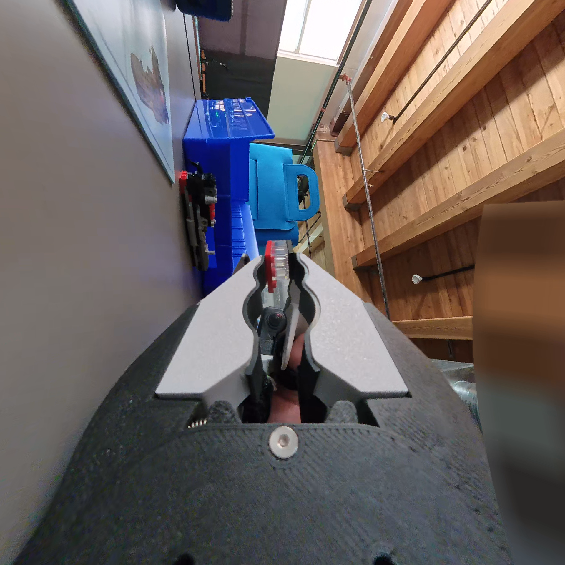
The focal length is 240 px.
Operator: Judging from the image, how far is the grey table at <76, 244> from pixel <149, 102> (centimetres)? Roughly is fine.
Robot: 12
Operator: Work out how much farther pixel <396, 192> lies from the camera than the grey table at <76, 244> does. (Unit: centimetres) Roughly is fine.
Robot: 355
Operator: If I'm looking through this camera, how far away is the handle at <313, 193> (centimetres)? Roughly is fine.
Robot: 71
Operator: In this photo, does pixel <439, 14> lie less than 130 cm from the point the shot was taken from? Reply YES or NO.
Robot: NO
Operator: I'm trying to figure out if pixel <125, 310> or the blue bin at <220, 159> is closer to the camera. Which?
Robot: pixel <125, 310>
